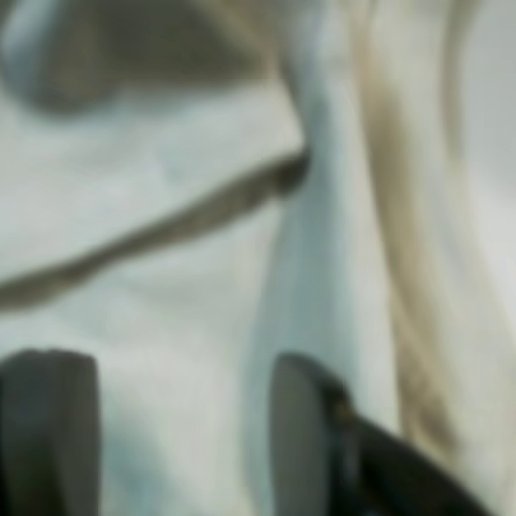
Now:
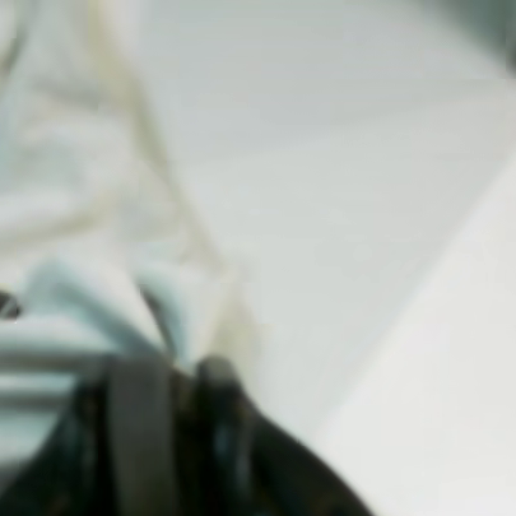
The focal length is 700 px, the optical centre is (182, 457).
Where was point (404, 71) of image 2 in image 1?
out of view
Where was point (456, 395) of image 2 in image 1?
out of view
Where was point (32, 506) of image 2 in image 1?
on the gripper
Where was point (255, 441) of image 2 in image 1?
on the gripper
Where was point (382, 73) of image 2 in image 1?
out of view
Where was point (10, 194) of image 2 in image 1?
out of view
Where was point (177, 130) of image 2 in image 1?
out of view
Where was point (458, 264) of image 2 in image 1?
out of view
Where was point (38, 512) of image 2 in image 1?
on the gripper
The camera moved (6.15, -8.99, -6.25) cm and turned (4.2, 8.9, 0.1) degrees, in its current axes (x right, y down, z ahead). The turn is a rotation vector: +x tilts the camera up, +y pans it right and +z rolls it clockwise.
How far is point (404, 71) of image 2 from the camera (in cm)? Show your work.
Match in image 1: out of view, so can't triangulate
Depth ≈ 29.3 cm
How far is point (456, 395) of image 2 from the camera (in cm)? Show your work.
Match in image 1: out of view, so can't triangulate
Depth ≈ 26.4 cm
